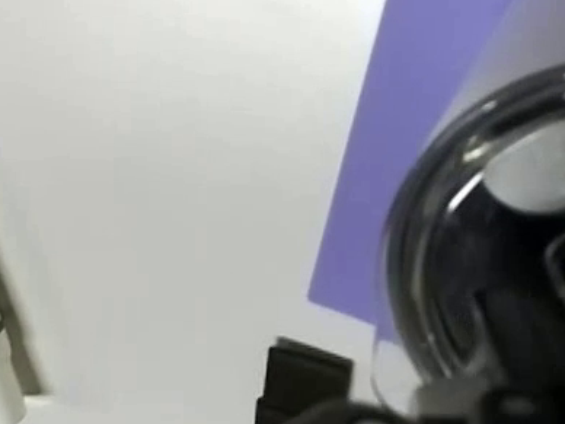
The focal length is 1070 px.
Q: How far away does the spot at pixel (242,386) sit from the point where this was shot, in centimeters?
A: Approx. 34.8 centimeters.
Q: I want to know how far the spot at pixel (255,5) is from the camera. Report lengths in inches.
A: Approx. 11.0 inches.
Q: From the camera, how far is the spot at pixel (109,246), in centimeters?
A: Approx. 34.0 centimeters.
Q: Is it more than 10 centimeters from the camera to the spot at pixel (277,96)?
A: Yes.
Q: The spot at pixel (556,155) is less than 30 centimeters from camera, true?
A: Yes.
